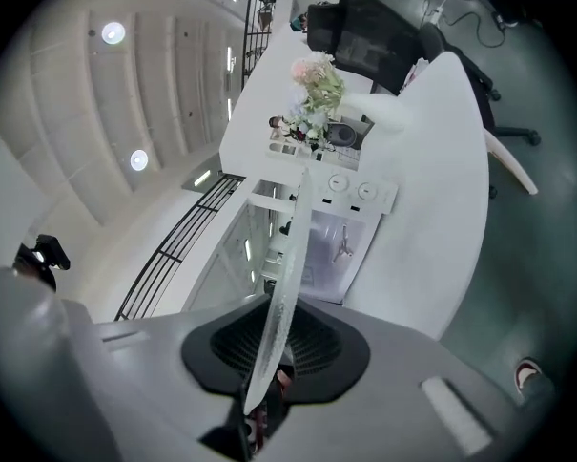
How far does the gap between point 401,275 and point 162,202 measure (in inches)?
195.83

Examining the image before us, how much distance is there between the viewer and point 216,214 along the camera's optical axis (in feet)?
10.550

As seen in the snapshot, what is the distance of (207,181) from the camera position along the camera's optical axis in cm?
415.6

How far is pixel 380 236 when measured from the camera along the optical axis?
377 mm

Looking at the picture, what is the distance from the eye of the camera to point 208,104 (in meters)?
3.829

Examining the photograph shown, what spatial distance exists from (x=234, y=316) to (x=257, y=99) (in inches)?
151.23

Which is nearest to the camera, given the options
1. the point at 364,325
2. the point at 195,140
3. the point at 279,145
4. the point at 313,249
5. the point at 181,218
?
the point at 364,325

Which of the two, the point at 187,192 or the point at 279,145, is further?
the point at 187,192

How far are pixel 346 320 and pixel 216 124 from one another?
670.1 centimetres

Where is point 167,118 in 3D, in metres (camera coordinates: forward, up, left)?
(2.952, 3.519, 3.763)

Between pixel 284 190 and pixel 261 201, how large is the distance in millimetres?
1298

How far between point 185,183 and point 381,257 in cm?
528.1

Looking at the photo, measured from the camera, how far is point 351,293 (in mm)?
448

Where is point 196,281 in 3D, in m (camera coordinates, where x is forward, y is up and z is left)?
(2.319, -0.936, 1.690)

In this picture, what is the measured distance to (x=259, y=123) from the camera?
274.0cm

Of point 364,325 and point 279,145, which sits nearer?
point 364,325

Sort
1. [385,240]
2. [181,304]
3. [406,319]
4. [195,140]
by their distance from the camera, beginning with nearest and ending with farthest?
[406,319] → [385,240] → [181,304] → [195,140]

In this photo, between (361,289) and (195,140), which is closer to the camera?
(361,289)

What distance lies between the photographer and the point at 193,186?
3934mm

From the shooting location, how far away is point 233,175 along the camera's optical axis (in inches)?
169.28

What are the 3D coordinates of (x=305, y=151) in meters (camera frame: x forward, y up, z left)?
(2.661, 1.593, -0.351)

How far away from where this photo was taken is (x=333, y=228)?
0.655 m

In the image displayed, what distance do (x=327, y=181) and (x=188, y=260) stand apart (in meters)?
3.040
